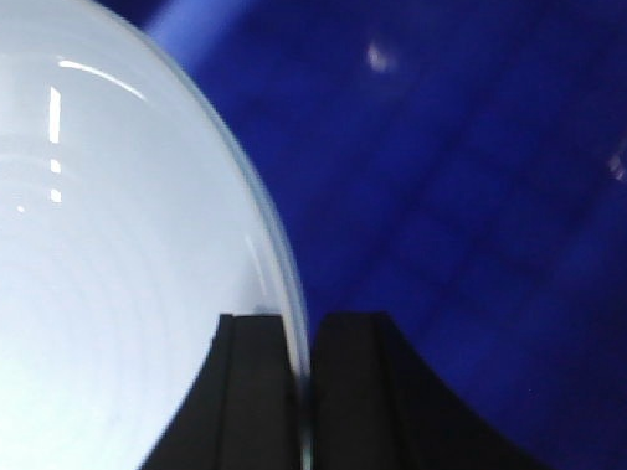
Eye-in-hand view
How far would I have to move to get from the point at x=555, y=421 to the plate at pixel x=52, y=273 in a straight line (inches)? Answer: 7.8
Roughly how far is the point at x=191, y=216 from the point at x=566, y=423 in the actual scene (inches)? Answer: 7.4
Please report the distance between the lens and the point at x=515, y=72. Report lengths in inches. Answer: 11.1
